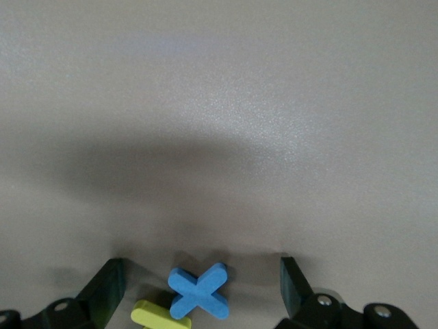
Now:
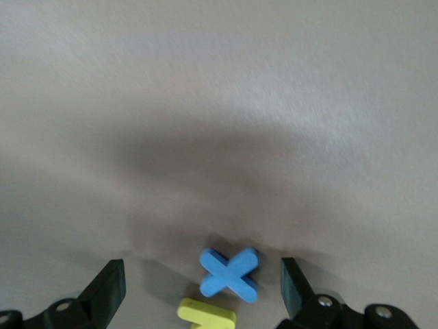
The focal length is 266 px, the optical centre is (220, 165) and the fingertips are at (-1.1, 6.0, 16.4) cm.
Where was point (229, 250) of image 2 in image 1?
[197, 268]
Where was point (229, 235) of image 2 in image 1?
[197, 252]
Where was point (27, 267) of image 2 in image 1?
out of view
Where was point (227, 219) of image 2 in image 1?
[193, 236]
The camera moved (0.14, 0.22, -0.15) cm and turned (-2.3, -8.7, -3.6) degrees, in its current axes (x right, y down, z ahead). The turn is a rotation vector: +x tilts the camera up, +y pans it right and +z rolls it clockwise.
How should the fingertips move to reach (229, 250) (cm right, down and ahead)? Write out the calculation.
In image 1: (197, 268)
Lens distortion: small
Corrected for the turn = (197, 268) rotated by (2.3, 8.7, 3.6) degrees = (232, 255)
Shift in y = 255 - 250 = 5 px, too small to triangulate
Estimated depth ≈ 14.6 cm
Right of the camera = (x - centre x) · depth / focal length = (229 - 220) · 14.6 / 266 = 0.5 cm
Down from the camera = (y - centre y) · depth / focal length = (250 - 165) · 14.6 / 266 = 4.7 cm
From the fingertips = (right, down, depth) - fingertips = (0.5, 4.7, 14.6) - (-1.1, 6.0, 16.4) = (1.6, -1.3, -1.8) cm
Between the fingers? maybe
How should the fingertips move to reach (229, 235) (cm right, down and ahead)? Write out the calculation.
In image 1: (197, 252)
Lens distortion: small
Corrected for the turn = (197, 252) rotated by (2.3, 8.7, 3.6) degrees = (232, 240)
Shift in y = 240 - 235 = 5 px, too small to triangulate
Estimated depth ≈ 14.5 cm
Right of the camera = (x - centre x) · depth / focal length = (229 - 220) · 14.5 / 266 = 0.5 cm
Down from the camera = (y - centre y) · depth / focal length = (235 - 165) · 14.5 / 266 = 3.8 cm
From the fingertips = (right, down, depth) - fingertips = (0.5, 3.8, 14.5) - (-1.1, 6.0, 16.4) = (1.6, -2.2, -1.9) cm
Between the fingers? no
